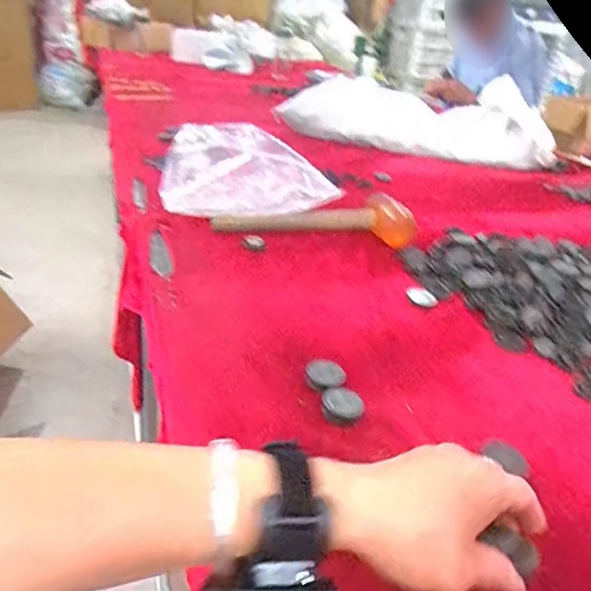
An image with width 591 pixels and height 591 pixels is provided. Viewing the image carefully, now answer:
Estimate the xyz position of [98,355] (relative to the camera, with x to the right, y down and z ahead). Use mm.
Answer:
(-675, 205, 1785)

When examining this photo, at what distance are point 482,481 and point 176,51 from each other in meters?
2.399

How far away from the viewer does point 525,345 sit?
0.565 m

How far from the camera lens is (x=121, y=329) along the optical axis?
2.771 ft

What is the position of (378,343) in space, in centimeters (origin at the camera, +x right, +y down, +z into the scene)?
(9.1, 5.2, 57.3)

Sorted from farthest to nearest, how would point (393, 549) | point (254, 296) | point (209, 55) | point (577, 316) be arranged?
point (209, 55)
point (254, 296)
point (577, 316)
point (393, 549)

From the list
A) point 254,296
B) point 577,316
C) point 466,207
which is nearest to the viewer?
point 577,316

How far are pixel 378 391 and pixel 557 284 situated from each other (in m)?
0.313

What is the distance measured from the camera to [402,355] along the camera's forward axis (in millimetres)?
556

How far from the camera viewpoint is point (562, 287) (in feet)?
2.157

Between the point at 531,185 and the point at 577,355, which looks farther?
the point at 531,185

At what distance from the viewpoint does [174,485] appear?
0.244m

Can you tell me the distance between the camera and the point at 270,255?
2.526ft

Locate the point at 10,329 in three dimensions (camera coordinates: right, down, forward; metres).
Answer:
(-0.694, 0.083, 1.269)

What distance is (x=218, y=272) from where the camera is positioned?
779 millimetres

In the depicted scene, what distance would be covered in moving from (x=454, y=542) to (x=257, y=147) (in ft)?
2.119

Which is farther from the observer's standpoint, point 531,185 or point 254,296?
point 531,185

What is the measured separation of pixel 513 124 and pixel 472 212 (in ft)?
1.769

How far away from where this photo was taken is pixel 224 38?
2.197 meters

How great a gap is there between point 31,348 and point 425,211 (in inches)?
50.94

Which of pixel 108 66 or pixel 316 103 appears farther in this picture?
pixel 108 66

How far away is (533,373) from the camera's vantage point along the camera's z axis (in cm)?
53.2

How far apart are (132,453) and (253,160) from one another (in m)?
0.581
